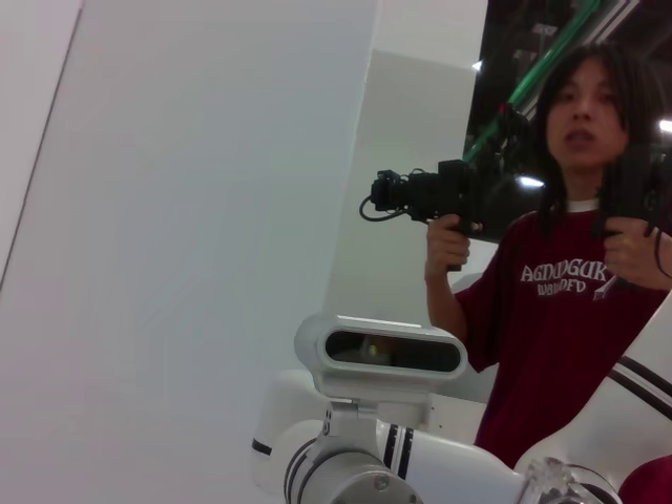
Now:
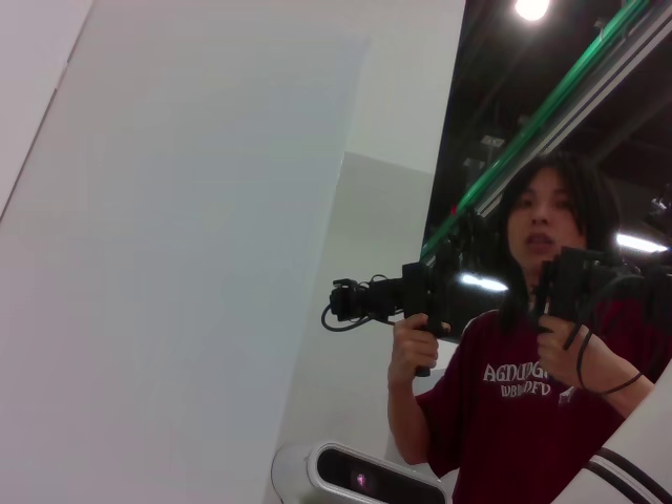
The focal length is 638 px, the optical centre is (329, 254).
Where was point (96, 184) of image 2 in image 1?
[127, 102]
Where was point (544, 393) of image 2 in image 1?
[579, 290]
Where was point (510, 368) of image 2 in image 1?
[547, 267]
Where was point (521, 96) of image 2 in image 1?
out of view
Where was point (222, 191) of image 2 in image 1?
[249, 103]
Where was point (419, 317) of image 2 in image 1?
[451, 218]
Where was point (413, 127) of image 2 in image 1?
[452, 21]
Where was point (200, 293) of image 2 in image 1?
[233, 206]
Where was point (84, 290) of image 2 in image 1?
[125, 207]
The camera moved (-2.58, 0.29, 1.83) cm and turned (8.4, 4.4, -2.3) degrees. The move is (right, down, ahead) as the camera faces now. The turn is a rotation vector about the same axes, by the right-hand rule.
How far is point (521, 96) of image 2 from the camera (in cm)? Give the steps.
Same point in image 1: out of view, so can't triangulate
Depth by eye ≈ 414.7 cm
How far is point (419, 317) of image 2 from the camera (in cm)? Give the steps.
Same point in image 1: (451, 218)
Lens distortion: small
Corrected for the turn = (451, 218) rotated by (-8.4, -4.4, 2.3) degrees = (401, 316)
Shift in x = 401 − 419 = -18 px
Pixels from centre = 401 − 329 = 72 px
Depth = (focal length × move right − pixels from centre × move ahead) / shift = (638 × (-2.58) − 72 × 1.83) / (-18) = (-1646.04 − 131.76) / (-18) = -1777.8 / (-18) = 98.8 cm
